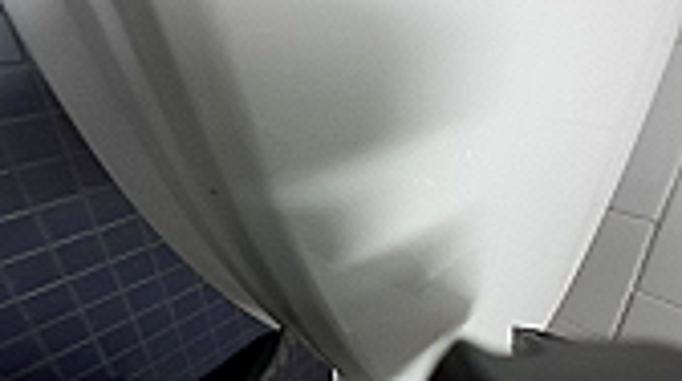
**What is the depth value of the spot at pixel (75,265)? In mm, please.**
roughly 456 millimeters

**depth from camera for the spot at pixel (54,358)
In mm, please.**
roughly 470 millimeters

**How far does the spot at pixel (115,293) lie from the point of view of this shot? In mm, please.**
roughly 498 millimeters

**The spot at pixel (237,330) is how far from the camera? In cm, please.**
roughly 65.9 centimeters

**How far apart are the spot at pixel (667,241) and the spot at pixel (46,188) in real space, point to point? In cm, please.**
roughly 65.7 centimeters

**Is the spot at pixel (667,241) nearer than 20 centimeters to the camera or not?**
no

